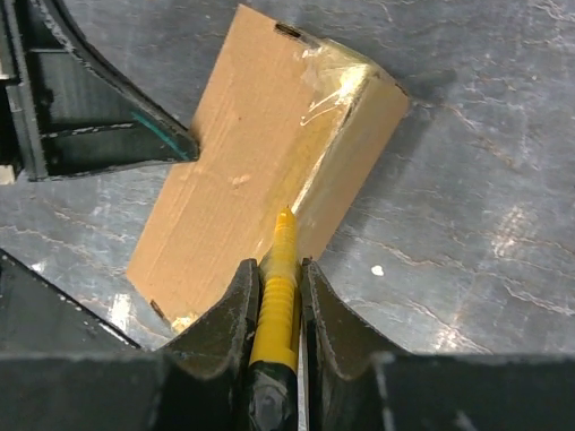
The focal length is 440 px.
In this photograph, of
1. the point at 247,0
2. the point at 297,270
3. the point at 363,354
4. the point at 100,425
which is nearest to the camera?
the point at 100,425

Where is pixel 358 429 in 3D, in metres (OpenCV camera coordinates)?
(0.008, 0.024, 0.050)

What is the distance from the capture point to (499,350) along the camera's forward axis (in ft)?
0.827

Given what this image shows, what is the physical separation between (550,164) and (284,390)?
21.2 cm

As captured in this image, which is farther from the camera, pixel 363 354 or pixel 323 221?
pixel 323 221

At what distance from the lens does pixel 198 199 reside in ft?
0.827

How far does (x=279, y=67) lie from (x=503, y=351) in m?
0.200

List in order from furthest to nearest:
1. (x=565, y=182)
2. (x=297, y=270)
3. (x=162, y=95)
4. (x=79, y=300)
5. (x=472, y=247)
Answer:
(x=79, y=300) → (x=162, y=95) → (x=472, y=247) → (x=565, y=182) → (x=297, y=270)

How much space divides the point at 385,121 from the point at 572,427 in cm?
21.4

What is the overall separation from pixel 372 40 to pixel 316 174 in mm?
102

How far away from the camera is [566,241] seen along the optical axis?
23.2 centimetres

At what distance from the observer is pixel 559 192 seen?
230 millimetres

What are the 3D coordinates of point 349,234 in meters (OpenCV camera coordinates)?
(0.038, 0.012, 0.276)

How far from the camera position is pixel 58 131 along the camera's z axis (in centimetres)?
21.3

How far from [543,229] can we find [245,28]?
191 mm

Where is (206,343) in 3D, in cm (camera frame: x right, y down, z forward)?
(-1.5, 2.4, 8.2)

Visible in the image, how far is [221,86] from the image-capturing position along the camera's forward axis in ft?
0.793

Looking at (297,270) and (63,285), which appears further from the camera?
(63,285)

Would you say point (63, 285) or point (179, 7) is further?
point (63, 285)

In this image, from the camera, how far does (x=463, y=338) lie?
0.849 feet

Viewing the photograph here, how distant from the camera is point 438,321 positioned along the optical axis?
0.863 ft

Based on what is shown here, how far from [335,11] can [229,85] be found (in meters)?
0.081

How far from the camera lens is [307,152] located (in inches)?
8.26
